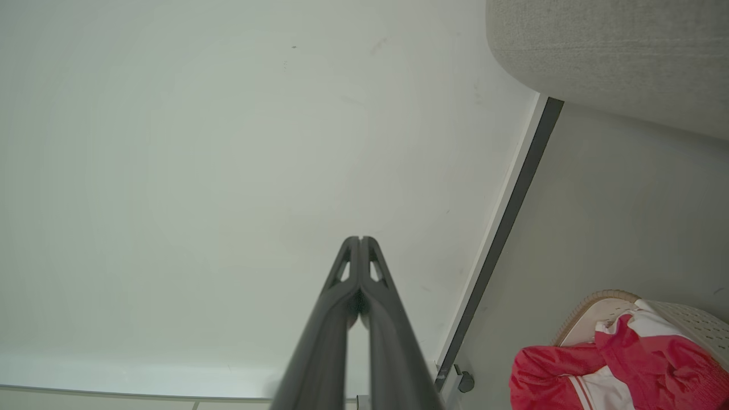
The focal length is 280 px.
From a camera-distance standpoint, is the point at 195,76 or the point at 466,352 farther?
the point at 466,352

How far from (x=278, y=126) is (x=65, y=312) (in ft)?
2.961

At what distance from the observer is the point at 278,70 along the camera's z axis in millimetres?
549

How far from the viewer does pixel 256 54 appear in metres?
0.533

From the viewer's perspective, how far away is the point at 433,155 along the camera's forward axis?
0.647 m

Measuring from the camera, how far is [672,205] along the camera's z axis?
0.404 metres

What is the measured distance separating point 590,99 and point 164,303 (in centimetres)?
106.2

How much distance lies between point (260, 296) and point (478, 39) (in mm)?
852

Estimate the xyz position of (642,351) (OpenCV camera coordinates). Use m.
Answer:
(0.361, 0.159, 0.339)

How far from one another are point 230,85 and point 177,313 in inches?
27.69

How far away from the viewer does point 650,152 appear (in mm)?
441

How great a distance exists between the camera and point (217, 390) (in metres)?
1.050

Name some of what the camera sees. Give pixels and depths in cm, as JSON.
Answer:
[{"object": "clothing", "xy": [615, 370], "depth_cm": 37.8}]

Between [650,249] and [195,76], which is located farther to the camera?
[195,76]

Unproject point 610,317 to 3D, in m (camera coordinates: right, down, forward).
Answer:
(0.335, 0.121, 0.364)

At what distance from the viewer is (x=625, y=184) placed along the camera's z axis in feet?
1.586

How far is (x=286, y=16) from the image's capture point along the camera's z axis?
1.657 ft

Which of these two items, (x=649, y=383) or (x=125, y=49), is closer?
(x=649, y=383)
